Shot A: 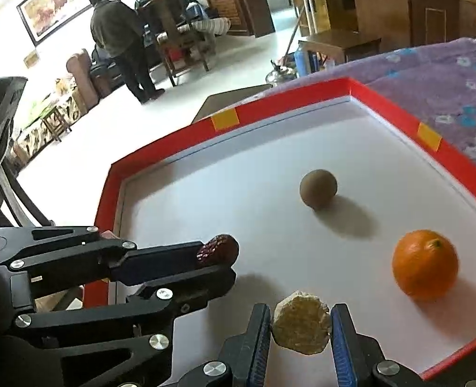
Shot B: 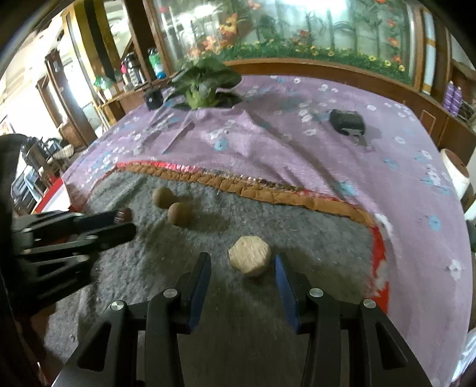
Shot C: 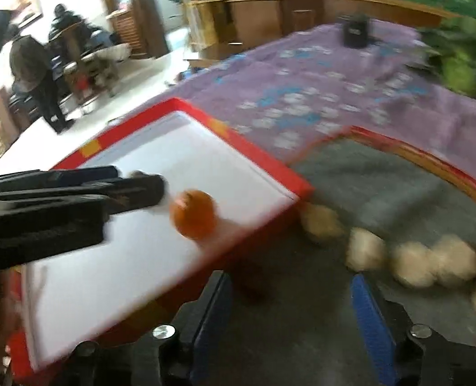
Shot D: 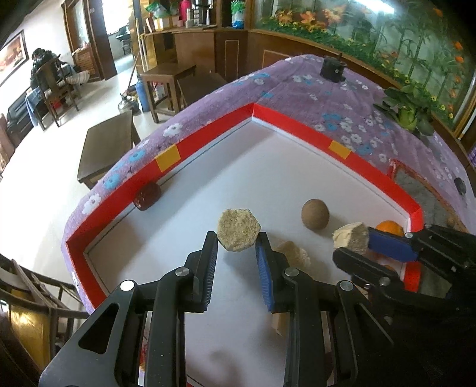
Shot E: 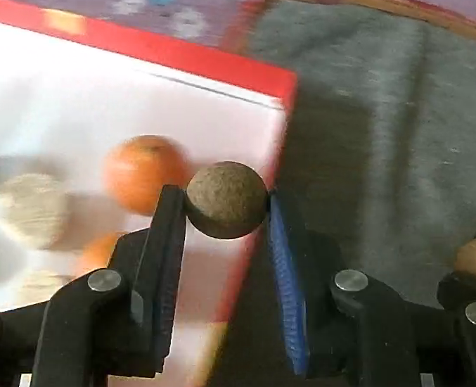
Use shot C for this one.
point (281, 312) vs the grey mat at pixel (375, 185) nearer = Point (281, 312).
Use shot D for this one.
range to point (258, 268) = 13 cm.
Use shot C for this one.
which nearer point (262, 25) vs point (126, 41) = Point (262, 25).
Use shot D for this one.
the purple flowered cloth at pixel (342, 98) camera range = 31 cm.
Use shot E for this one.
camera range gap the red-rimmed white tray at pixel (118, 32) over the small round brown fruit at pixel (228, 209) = 10 cm.
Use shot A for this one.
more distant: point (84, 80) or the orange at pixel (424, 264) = Point (84, 80).
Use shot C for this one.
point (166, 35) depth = 340 cm.
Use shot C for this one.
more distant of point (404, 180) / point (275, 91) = Point (275, 91).
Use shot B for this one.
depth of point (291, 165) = 18 cm.
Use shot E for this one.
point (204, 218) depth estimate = 12 cm.
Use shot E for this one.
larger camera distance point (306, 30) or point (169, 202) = Point (306, 30).
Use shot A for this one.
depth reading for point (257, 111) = 28 cm.
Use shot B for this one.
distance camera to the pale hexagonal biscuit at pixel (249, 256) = 12 cm.
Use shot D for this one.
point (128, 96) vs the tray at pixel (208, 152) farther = Point (128, 96).
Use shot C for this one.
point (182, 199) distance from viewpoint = 19 cm.
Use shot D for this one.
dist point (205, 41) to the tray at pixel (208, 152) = 138 cm.
